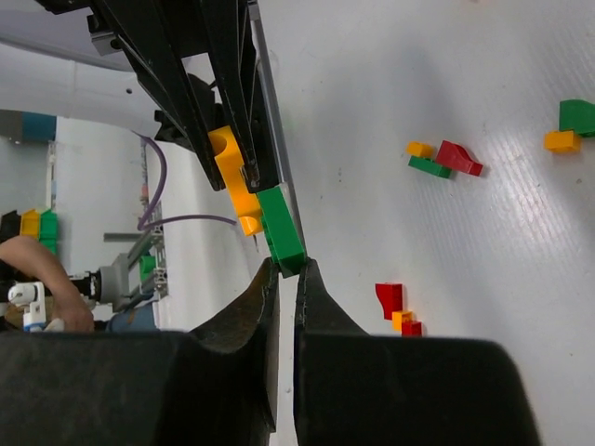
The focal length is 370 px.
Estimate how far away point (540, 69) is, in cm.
24.8
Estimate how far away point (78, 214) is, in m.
2.06
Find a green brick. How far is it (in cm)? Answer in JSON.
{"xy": [424, 164], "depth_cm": 30.3}
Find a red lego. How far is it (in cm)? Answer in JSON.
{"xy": [453, 157], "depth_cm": 28.3}
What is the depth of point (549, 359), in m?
0.24
